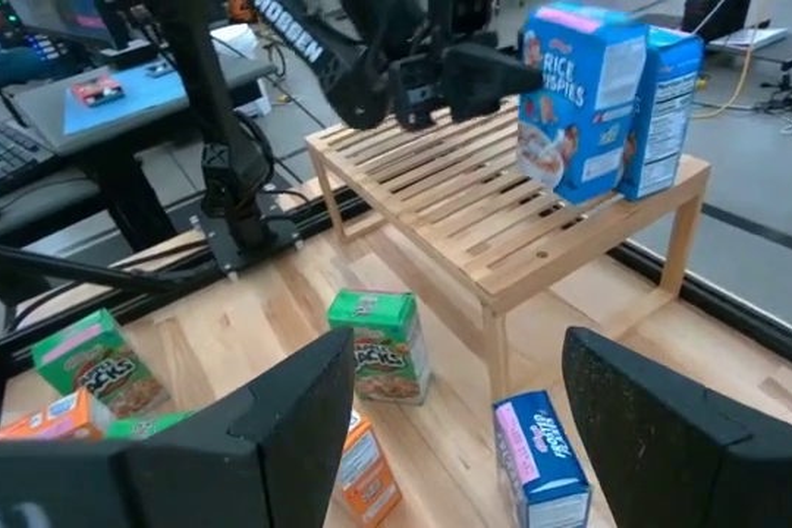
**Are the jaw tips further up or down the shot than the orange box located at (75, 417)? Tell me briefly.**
In the shot, the jaw tips appear further up.

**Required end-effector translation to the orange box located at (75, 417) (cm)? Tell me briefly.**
Roughly 29.2 cm left, 19.4 cm down and 22.0 cm forward.

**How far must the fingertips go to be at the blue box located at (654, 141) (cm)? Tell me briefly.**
33.0 cm from the fingertips.

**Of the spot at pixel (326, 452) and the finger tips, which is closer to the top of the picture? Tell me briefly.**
The finger tips are nearer the top of the picture than the spot at pixel (326, 452).

